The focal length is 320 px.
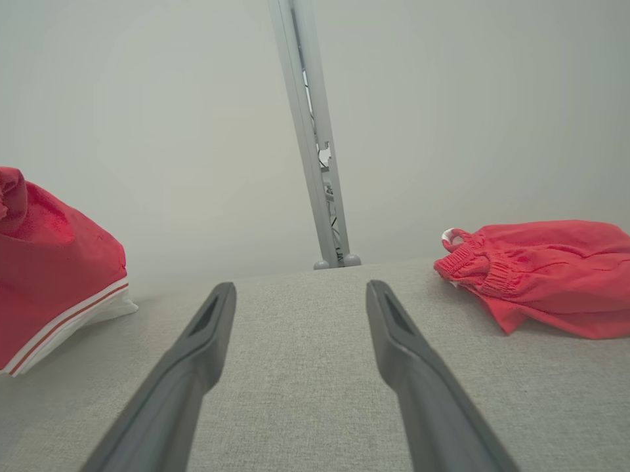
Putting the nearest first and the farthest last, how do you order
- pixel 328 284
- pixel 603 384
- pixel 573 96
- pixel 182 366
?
pixel 182 366
pixel 603 384
pixel 328 284
pixel 573 96

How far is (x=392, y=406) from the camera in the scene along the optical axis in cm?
22.9

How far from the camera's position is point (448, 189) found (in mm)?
680

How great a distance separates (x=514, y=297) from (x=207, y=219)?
2.119 feet

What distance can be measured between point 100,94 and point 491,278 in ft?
2.591

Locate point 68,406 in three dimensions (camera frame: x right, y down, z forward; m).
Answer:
(-0.225, 0.157, 0.278)

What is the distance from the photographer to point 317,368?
272mm

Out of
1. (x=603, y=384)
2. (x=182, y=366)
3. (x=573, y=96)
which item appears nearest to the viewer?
(x=182, y=366)

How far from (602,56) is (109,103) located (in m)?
0.936

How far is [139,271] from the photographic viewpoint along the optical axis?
837mm

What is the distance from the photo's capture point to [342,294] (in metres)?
0.385

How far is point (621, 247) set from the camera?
27.4cm

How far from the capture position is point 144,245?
31.59 inches

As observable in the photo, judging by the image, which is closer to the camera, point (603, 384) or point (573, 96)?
point (603, 384)

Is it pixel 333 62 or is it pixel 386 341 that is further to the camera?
pixel 333 62

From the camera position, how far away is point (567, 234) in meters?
0.315

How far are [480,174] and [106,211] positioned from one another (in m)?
0.852

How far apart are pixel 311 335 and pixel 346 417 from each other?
9.5 cm

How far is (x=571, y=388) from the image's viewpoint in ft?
0.723

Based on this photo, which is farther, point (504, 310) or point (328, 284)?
point (328, 284)

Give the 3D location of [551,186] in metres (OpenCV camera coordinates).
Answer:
(0.463, -0.097, 0.653)

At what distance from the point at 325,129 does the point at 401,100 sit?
154 millimetres

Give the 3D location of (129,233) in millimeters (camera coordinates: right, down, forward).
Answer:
(-468, -5, 793)
